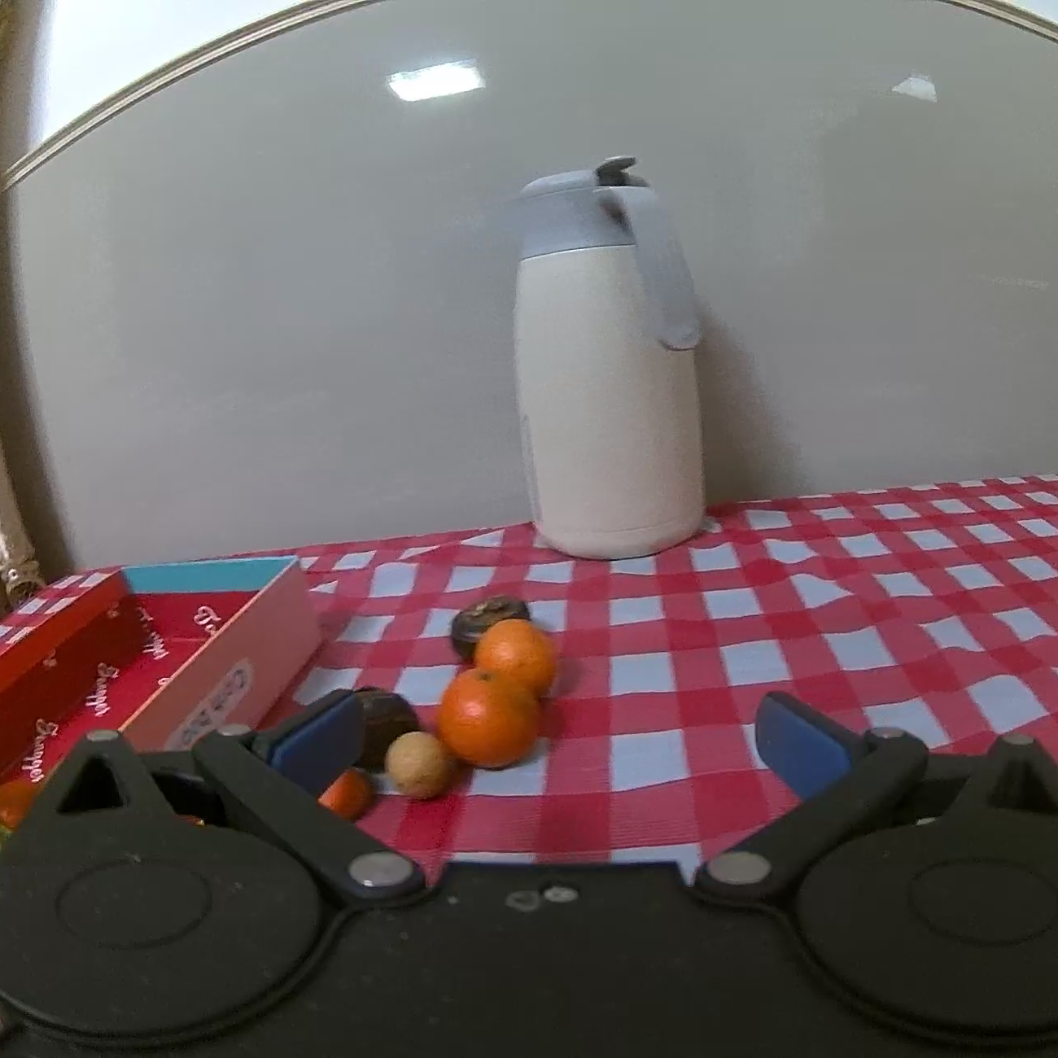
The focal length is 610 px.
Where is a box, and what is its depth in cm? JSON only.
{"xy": [163, 655], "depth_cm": 34.5}
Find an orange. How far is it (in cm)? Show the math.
Pixel: (488, 718)
Opposite edges: (444, 694), (532, 743)
Span in the image = sqrt((532 - 444)^2 + (743 - 694)^2) = 101 px
True span ≈ 4.0 cm
Depth = focal length * true span / span in the image = 610 * 4.0 / 101 = 24.2 cm
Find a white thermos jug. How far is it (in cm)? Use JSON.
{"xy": [606, 325], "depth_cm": 35.8}
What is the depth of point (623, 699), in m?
0.272
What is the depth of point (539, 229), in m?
0.358
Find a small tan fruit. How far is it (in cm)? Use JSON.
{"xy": [421, 766], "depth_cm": 21.7}
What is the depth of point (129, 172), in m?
0.431
